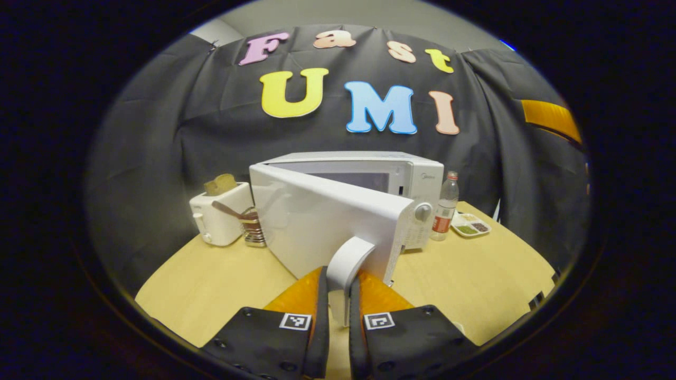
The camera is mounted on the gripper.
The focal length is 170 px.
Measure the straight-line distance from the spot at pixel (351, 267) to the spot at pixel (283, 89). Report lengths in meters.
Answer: 0.909 meters
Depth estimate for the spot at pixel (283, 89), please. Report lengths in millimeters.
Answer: 669 millimeters
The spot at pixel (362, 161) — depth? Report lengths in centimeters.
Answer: 34.5 centimeters
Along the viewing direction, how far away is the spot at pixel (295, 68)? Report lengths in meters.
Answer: 0.638 meters
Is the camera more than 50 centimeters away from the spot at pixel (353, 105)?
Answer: Yes
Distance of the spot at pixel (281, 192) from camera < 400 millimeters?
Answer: Yes
